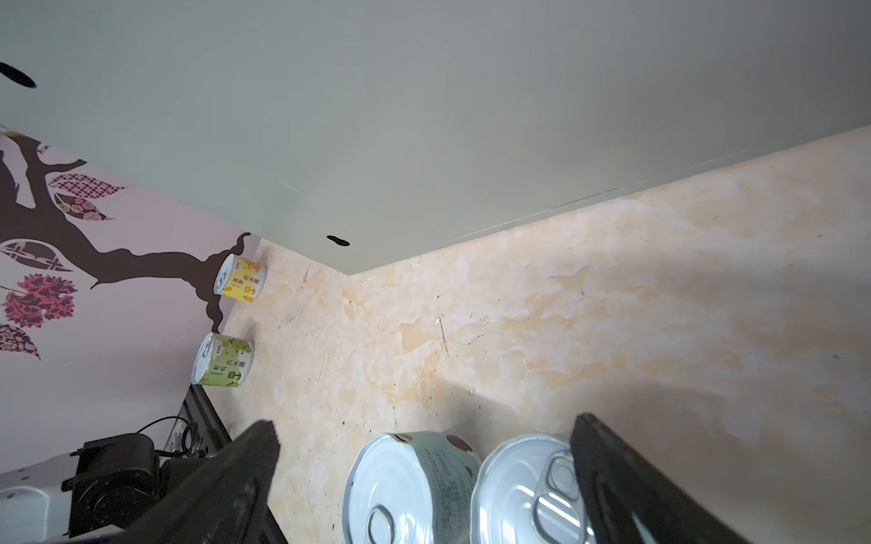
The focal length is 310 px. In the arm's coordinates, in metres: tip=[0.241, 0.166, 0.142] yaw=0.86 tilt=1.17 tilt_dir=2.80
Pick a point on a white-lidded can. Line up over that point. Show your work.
White-lidded can: at (413, 477)
Spot straight below the gripper: (520, 443)
Offset right in the picture: about -0.067 m
Offset up in the picture: about -0.013 m
Picture right, in the arm's axes = (cos(yaw), sin(yaw)) = (cos(0.86), sin(0.86)) = (0.652, 0.758)
Picture up, in the arm's axes = (-sin(yaw), cos(yaw)) = (-0.758, 0.652)
Move = offset right * picture right + offset up * picture up = -0.067 * (0.652, 0.758) + (-0.013) * (-0.758, 0.652) = (-0.034, -0.059) m
New position = tip + move = (0.241, 0.166) + (-0.034, -0.059) = (0.207, 0.107) m
Length of the move = sqrt((-0.034)^2 + (-0.059)^2) = 0.068 m
Already lined up (within 0.02 m)? 0.068 >= 0.02, so no
